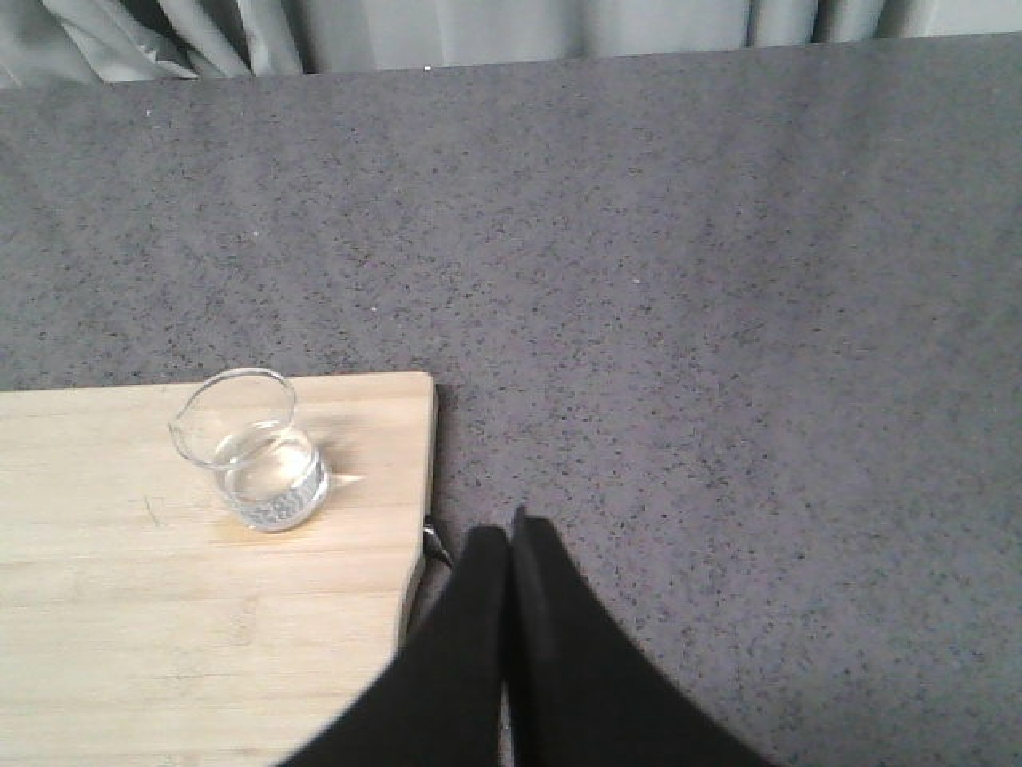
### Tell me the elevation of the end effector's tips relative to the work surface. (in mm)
214 millimeters

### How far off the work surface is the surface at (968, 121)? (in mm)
0 millimeters

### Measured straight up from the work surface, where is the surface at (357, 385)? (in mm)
19 millimeters

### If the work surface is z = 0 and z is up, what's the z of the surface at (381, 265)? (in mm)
0 millimeters

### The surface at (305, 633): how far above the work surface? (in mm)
18 millimeters

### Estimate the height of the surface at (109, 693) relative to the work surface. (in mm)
18 millimeters

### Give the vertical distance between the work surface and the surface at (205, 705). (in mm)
19 millimeters

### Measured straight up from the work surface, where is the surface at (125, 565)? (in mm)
18 millimeters

